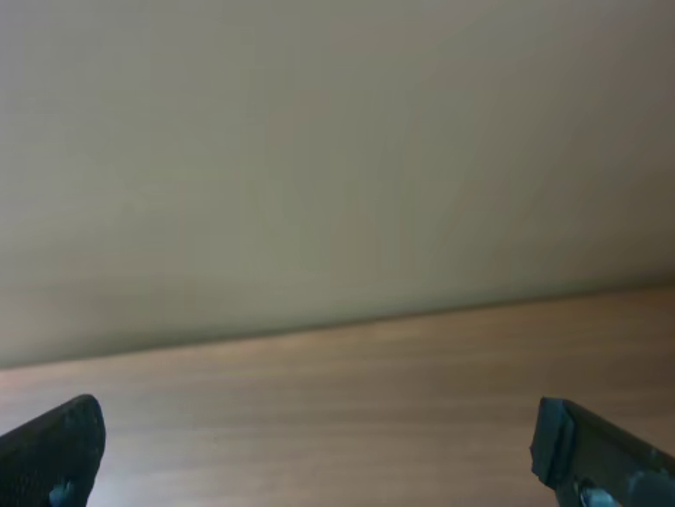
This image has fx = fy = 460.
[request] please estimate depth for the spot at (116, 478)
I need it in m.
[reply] The depth is 0.433 m.
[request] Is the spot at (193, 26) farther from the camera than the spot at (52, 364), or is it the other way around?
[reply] The spot at (52, 364) lies farther out.
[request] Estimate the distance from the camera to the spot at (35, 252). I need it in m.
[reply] It's 0.419 m away.
